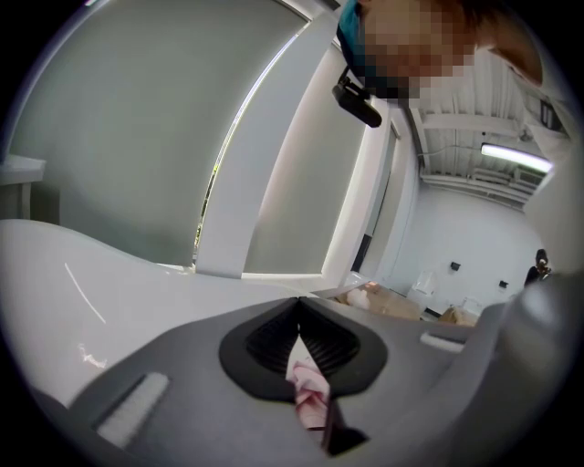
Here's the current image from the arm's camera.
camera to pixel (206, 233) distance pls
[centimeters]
46.7
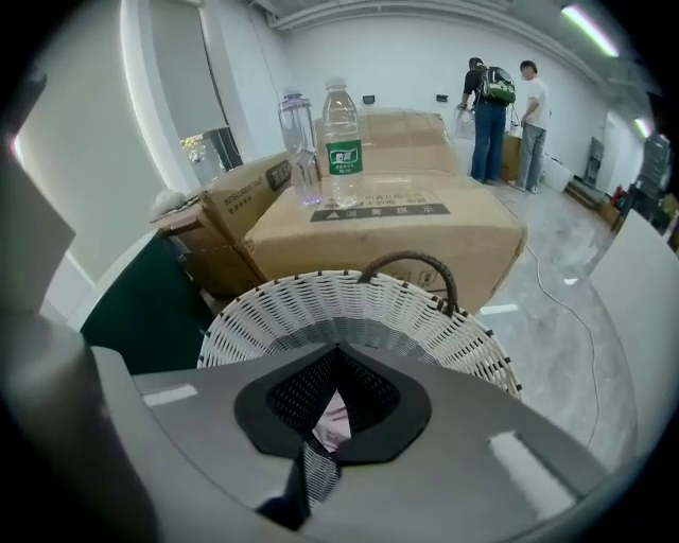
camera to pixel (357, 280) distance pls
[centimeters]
23.6
